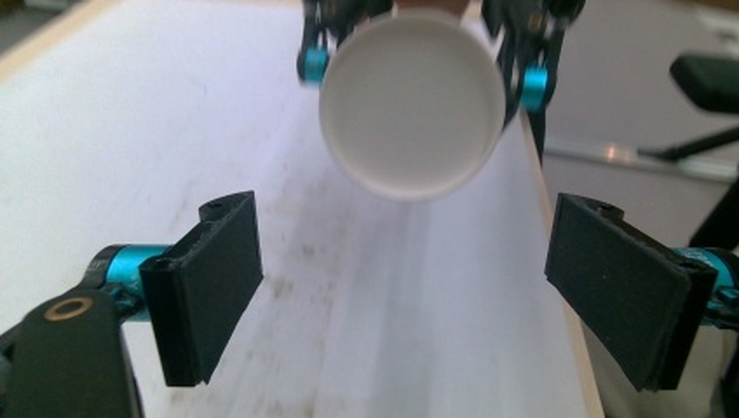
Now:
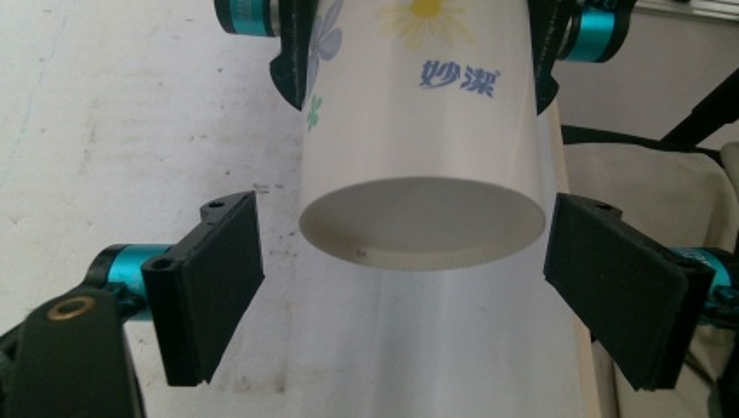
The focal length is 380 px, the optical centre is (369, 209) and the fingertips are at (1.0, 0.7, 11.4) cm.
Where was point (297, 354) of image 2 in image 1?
[327, 384]
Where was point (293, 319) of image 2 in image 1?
[325, 354]
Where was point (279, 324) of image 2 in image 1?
[313, 358]
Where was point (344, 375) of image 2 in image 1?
[367, 408]
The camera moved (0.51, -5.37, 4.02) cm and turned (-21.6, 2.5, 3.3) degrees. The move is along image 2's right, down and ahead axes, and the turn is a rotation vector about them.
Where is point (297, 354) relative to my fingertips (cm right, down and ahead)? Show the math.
Same point in image 1: (327, 384)
Lens distortion: small
With the camera's turn undone = (327, 384) rotated by (21.6, -2.5, -3.3) degrees = (320, 233)
Disparity in y = 233 - 354 = -121 px
Pixels from centre = 233 - 209 = 24 px
Depth = (focal length · move down - pixels from centre · move ahead) / disparity = (380 · (-5.37) - 24 · 4.02) / (-121) = (-2040.6 - 96.48) / (-121) = -2137.08 / (-121) = 17.7 cm
Right of the camera = (x - centre x) · depth / focal length = (297 - 369) · 17.7 / 380 = -3.4 cm
Down from the camera = (y - centre y) · depth / focal length = (354 - 209) · 17.7 / 380 = 6.8 cm
From the fingertips = (right, down, depth) - fingertips = (-3.4, 6.8, 17.7) - (1.0, 0.7, 11.4) = (-4.4, 6.1, 6.3) cm
Between the fingers? no
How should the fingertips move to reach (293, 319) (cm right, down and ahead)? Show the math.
Same point in image 1: (325, 354)
Lens distortion: small
With the camera's turn undone = (325, 354) rotated by (21.6, -2.5, -3.3) degrees = (315, 207)
Disparity in y = 207 - 319 = -112 px
Pixels from centre = 207 - 209 = -2 px
Depth = (focal length · move down - pixels from centre · move ahead) / disparity = (380 · (-5.37) - (-2) · 4.02) / (-112) = (-2040.6 - (-8.04)) / (-112) = -2032.56 / (-112) = 18.1 cm
Right of the camera = (x - centre x) · depth / focal length = (293 - 369) · 18.1 / 380 = -3.6 cm
Down from the camera = (y - centre y) · depth / focal length = (319 - 209) · 18.1 / 380 = 5.2 cm
From the fingertips = (right, down, depth) - fingertips = (-3.6, 5.2, 18.1) - (1.0, 0.7, 11.4) = (-4.6, 4.5, 6.7) cm
Between the fingers? no
